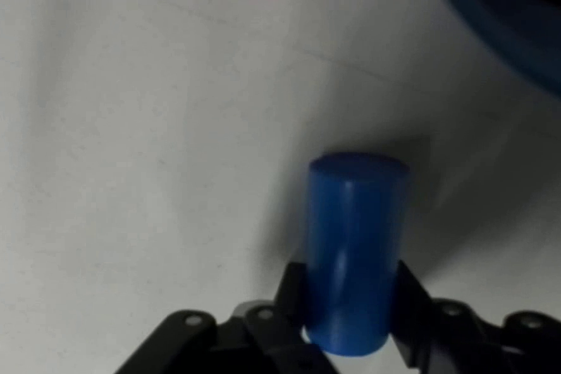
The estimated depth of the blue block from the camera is 13.7 centimeters.
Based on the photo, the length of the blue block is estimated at 6.5 centimeters.
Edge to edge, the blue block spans 2.9 centimeters.
